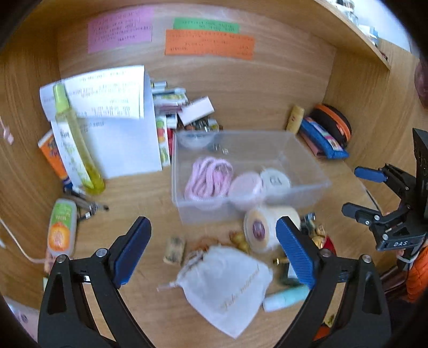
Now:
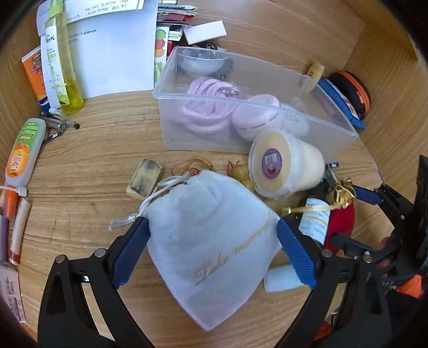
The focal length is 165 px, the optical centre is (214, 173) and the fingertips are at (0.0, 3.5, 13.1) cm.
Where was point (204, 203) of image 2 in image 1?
[216, 269]
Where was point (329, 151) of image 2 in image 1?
[306, 205]
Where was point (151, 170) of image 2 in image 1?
[178, 246]
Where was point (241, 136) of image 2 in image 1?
[237, 209]
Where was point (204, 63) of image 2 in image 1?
[200, 141]
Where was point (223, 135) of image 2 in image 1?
[224, 210]
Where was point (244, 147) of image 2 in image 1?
[239, 217]
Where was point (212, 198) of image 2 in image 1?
[220, 265]
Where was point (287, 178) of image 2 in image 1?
[268, 241]
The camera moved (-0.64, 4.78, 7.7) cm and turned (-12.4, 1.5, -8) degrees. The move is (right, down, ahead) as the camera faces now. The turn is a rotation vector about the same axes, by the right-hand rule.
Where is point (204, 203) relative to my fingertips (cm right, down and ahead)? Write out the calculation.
Same point in image 1: (216, 269)
Lens distortion: too large to triangulate
Estimated depth ≈ 11.3 cm
Right of the camera = (x - centre x) * depth / focal length = (204 - 214) * 11.3 / 165 = -0.7 cm
Down from the camera = (y - centre y) * depth / focal length = (203 - 173) * 11.3 / 165 = 2.1 cm
Offset = (right, down, depth) - fingertips = (-0.7, 2.1, 11.3) - (0.0, 3.5, 13.1) = (-0.7, -1.4, -1.8) cm
Would closing now pinch that exact spot? maybe
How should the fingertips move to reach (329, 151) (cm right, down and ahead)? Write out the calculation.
Same point in image 1: (306, 205)
Lens distortion: too large to triangulate
Estimated depth ≈ 20.0 cm
Right of the camera ≈ 17.1 cm
Down from the camera ≈ -3.3 cm
Offset = (right, down, depth) - fingertips = (17.1, -3.3, 20.0) - (0.0, 3.5, 13.1) = (17.1, -6.8, 6.9) cm
Would closing now pinch that exact spot? no
